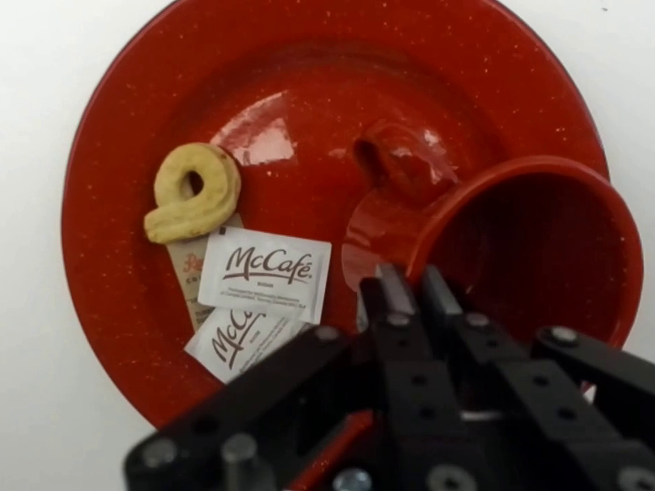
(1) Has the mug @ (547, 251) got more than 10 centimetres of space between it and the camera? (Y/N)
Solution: Y
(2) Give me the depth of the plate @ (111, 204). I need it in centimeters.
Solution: 25.3 centimetres
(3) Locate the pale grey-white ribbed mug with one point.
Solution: not in this picture
